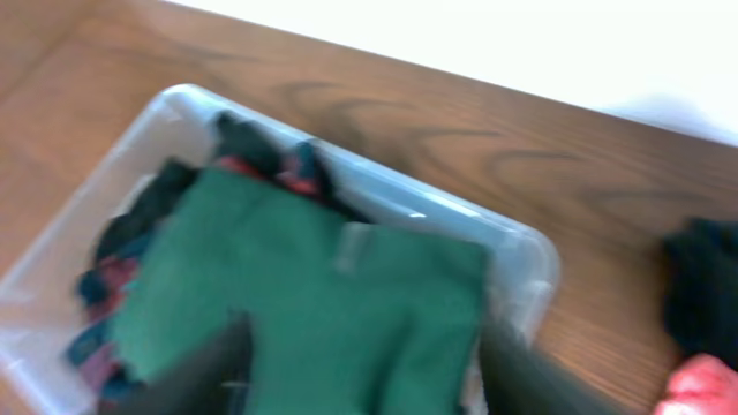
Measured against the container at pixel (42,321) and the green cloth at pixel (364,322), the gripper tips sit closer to the green cloth.
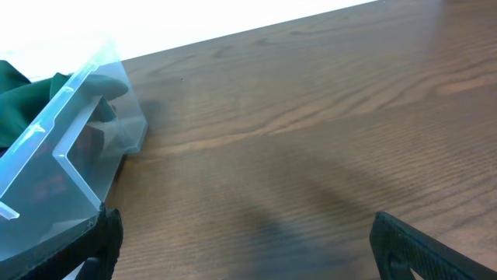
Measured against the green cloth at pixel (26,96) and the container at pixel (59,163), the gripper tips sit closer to the container.
